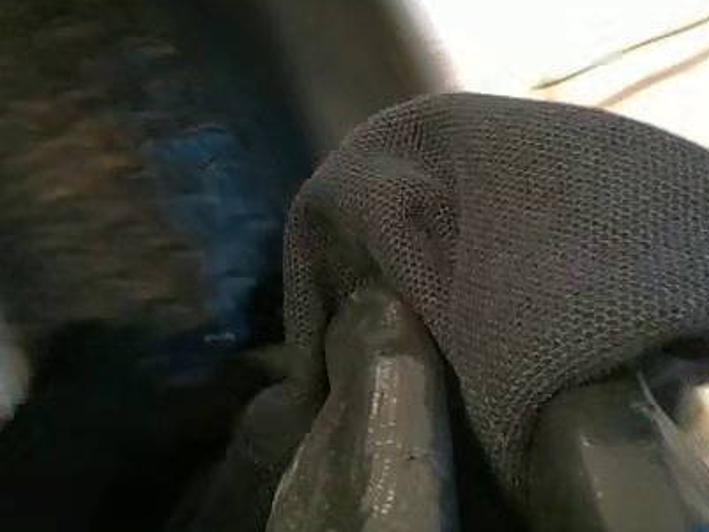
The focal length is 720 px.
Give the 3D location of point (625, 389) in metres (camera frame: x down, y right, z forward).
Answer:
(0.012, 0.026, 0.067)

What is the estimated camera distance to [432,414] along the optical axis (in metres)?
0.067

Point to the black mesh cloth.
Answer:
(575, 228)

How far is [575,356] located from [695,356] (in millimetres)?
15

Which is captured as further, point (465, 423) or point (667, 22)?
point (667, 22)

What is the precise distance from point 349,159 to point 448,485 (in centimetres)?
5.4

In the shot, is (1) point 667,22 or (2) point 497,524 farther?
(1) point 667,22

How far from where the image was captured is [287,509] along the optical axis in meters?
0.066

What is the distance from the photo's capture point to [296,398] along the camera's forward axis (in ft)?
0.369

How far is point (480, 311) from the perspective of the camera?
0.074m

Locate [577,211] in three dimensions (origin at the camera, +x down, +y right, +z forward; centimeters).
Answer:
(-0.6, 2.2, 7.1)

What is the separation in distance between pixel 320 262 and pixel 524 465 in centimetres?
4.8

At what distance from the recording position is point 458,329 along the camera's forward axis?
0.252 feet

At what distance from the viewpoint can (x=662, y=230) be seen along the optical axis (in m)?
0.069

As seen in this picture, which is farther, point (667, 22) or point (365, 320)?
point (667, 22)

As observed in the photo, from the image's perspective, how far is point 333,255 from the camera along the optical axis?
0.340ft

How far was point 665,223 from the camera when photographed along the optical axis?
0.069 metres
